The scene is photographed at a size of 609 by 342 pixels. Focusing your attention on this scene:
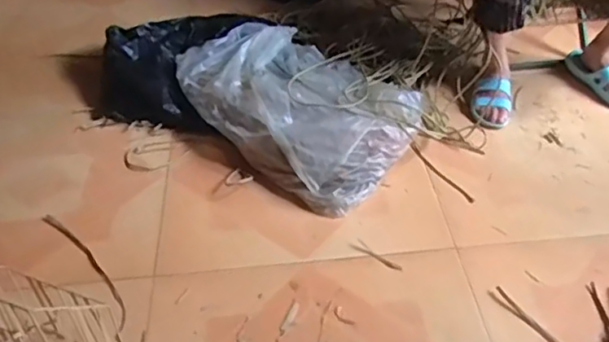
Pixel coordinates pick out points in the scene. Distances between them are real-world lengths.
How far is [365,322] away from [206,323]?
28.3 centimetres

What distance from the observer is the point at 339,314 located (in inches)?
41.48

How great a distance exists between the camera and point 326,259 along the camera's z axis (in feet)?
3.773

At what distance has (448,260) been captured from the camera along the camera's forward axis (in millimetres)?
1140

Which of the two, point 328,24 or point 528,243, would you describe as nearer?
point 528,243

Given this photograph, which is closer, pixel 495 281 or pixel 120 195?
pixel 495 281

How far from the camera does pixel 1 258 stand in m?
1.176

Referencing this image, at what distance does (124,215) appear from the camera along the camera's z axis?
1.260m

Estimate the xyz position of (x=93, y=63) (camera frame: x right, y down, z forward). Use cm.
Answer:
(-58.3, -29.8, 162.8)

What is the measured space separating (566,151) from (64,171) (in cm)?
116.8

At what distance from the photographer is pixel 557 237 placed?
1185mm

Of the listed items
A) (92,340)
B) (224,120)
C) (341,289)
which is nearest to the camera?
(92,340)

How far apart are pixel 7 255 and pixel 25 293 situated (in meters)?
0.272

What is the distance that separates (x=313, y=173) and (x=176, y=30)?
2.430ft

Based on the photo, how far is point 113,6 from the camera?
6.450 ft

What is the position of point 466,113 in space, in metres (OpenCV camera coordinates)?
(0.407, -0.144, 1.480)

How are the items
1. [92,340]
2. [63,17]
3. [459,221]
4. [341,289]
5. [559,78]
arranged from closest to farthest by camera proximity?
[92,340], [341,289], [459,221], [559,78], [63,17]

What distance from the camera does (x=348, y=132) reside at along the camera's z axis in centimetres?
128.2

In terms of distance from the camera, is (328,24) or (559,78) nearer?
(559,78)

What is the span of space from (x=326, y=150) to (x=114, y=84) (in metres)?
0.622

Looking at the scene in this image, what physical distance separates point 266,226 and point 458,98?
0.635m

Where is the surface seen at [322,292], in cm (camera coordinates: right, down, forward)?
(3.4, 22.5, 108.9)

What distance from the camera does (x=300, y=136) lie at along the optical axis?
4.179 ft
